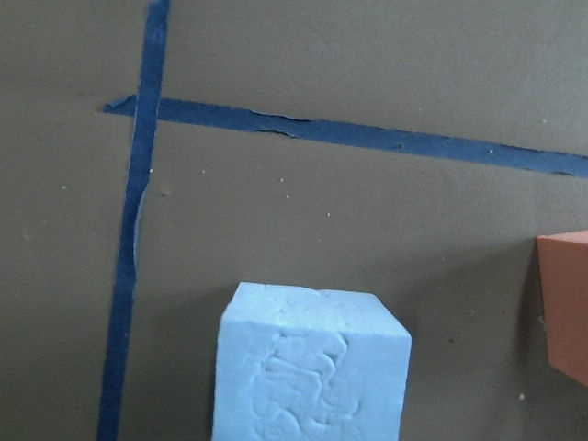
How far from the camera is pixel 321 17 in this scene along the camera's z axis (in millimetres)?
185

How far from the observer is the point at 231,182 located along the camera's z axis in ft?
0.614

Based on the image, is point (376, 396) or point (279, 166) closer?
point (376, 396)

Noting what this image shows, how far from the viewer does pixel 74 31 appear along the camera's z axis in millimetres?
182

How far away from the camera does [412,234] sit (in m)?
0.191

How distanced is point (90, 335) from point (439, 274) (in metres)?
0.158

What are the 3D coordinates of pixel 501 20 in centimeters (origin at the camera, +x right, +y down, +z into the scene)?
(9.1, -8.8, 18.8)

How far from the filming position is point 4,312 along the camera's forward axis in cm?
18.7

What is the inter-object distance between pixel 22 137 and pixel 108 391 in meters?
0.118

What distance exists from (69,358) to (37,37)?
0.462 feet

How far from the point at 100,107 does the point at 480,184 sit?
0.559ft

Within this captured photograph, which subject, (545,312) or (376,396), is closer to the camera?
(376,396)

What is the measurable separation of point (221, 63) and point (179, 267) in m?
0.091

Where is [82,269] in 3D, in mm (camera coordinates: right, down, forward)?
(-94, 22, 187)

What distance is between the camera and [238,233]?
18.8cm

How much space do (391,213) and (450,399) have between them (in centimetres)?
9.0

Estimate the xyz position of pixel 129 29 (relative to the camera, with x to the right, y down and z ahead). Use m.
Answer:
(-0.071, -0.081, 0.183)

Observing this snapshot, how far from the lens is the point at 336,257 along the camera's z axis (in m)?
0.190

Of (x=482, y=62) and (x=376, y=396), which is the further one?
(x=482, y=62)

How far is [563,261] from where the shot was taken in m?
0.176

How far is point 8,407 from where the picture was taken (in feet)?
0.619
